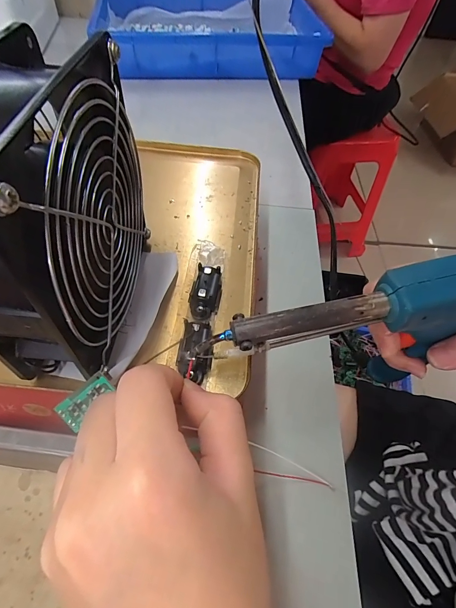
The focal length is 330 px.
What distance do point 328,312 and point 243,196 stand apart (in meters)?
0.148

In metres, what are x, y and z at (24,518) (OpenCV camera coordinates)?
(-0.118, 0.124, 0.186)

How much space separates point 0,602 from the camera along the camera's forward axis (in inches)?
6.43

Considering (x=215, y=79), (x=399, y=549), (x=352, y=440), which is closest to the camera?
(x=399, y=549)

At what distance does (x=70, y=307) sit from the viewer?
0.508ft

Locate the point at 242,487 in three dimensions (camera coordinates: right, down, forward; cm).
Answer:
(0.5, 6.9, 12.1)

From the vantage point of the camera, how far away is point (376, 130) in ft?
3.429

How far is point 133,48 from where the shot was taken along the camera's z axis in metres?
0.477

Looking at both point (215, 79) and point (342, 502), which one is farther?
point (215, 79)

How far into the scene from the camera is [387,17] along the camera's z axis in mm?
705

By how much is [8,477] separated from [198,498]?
0.540ft

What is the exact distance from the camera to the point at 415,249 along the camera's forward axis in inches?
55.84

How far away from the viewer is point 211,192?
0.271 meters

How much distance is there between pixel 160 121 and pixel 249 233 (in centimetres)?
34.7

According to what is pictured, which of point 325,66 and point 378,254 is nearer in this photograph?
point 325,66

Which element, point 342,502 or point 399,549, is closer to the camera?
point 342,502

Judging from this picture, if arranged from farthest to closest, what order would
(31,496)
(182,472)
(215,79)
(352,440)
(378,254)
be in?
(378,254)
(215,79)
(352,440)
(31,496)
(182,472)

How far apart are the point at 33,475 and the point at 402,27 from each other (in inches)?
41.44

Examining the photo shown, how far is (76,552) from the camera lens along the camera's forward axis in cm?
8.7

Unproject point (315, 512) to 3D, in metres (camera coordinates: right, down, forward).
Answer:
(0.054, 0.129, 0.200)

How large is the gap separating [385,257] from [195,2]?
3.712 ft

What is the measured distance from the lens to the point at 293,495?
0.670ft

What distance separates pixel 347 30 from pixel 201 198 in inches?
30.30
